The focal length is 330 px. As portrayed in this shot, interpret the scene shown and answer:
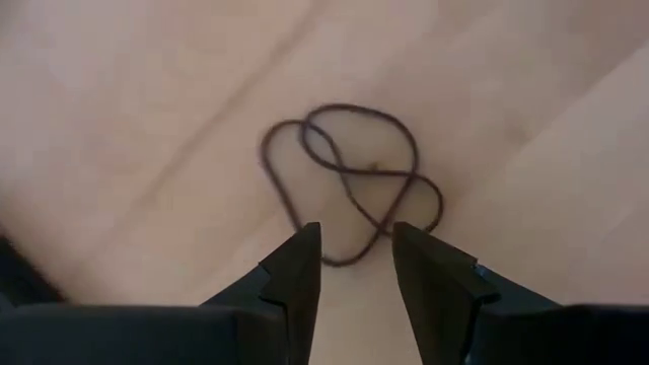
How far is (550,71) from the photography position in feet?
0.382

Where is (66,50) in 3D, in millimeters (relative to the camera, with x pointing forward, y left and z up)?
(139, 112, 58)

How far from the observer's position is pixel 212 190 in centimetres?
14.1

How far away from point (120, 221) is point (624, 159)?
0.206 metres

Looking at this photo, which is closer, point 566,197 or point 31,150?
point 566,197

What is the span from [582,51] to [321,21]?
0.094 meters

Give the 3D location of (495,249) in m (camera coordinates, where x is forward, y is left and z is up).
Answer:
(0.129, -0.066, -0.025)

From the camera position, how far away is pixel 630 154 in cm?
11.7

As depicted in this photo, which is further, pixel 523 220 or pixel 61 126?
pixel 61 126

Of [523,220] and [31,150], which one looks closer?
[523,220]

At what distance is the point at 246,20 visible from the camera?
5.04 inches

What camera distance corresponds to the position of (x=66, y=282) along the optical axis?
158mm

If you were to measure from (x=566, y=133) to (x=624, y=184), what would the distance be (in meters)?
0.028

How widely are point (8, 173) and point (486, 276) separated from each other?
0.203 m

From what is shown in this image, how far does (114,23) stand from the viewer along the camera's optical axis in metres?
0.135

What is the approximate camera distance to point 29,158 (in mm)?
150

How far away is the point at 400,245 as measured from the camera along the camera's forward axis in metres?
0.098

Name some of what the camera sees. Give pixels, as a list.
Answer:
- thin dark twisted rubber band (350,183)
